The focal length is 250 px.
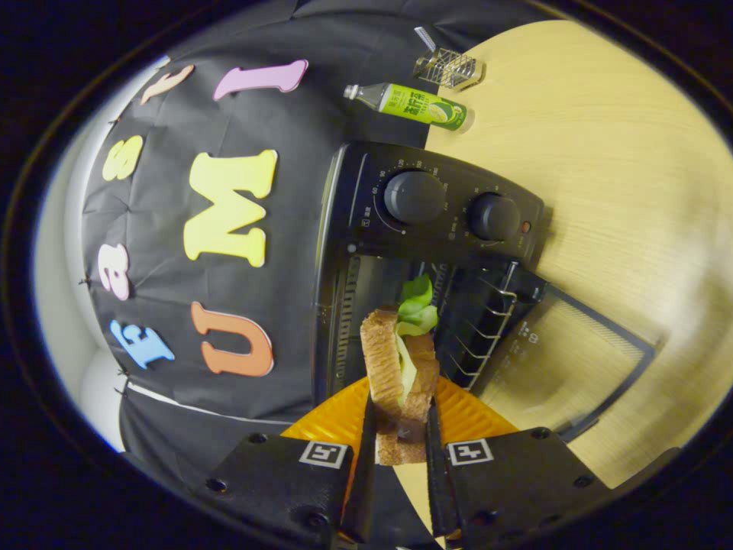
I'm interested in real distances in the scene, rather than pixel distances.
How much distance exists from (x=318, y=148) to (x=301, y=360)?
71.2 centimetres

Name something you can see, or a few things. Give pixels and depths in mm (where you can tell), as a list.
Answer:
- wooden table (632,191)
- small wire basket (448,68)
- wire rack (482,328)
- orange plate (467,416): 78 mm
- sandwich (398,367)
- green bottle (414,105): 274 mm

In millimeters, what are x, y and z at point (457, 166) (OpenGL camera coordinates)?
(56, 81, -136)

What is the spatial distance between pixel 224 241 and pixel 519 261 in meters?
0.705

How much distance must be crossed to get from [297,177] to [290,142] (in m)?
0.124

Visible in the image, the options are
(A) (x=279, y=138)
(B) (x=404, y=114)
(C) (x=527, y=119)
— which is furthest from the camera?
(A) (x=279, y=138)

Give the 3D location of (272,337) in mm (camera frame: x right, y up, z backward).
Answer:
(-297, -216, -699)

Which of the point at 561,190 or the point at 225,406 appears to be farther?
the point at 225,406

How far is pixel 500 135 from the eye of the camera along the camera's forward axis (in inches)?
9.70

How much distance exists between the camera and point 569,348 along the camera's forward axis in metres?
0.152

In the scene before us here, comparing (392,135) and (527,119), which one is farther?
(392,135)

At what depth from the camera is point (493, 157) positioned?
0.871 ft

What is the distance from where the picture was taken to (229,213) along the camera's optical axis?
59.7 centimetres

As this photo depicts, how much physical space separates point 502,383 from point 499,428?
0.682 feet

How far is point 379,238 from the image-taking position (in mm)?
145

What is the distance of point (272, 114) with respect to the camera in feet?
1.659

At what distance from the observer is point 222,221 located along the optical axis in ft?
1.970

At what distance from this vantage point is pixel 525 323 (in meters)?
0.211
